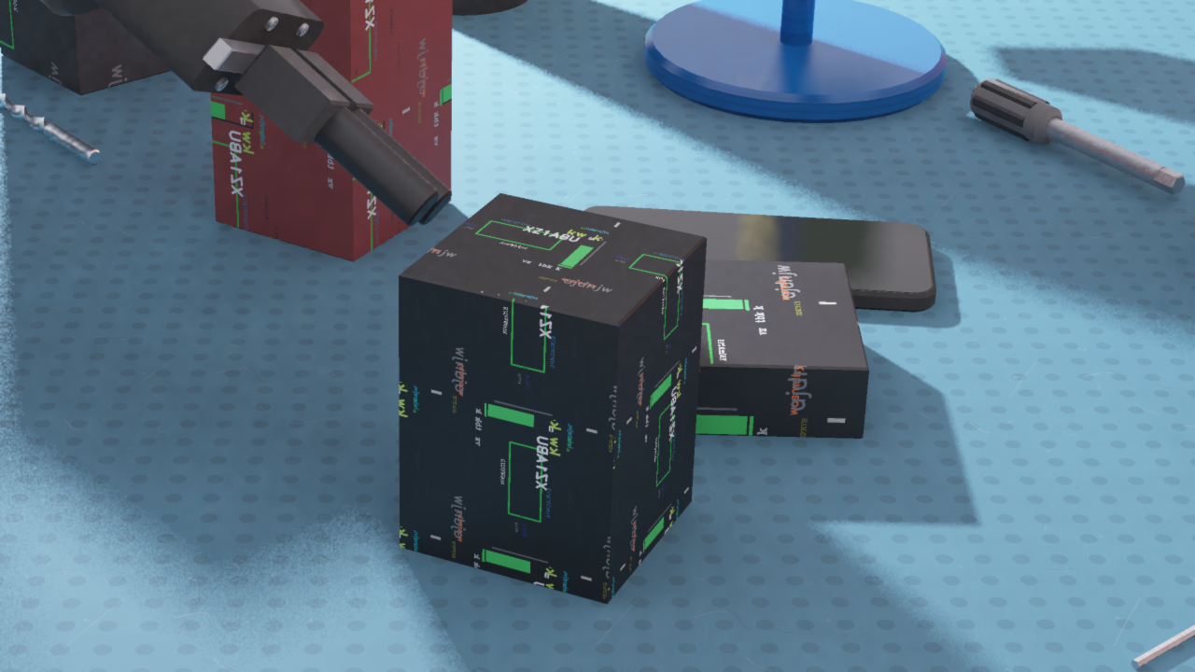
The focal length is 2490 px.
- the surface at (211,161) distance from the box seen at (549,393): 0.369 meters
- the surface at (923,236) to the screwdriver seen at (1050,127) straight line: 0.132 meters
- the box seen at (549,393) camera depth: 0.752 meters
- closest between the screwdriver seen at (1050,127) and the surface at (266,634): The surface at (266,634)
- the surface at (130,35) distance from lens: 1.142 meters
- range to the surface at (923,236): 1.010 meters
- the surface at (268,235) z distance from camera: 1.007 meters
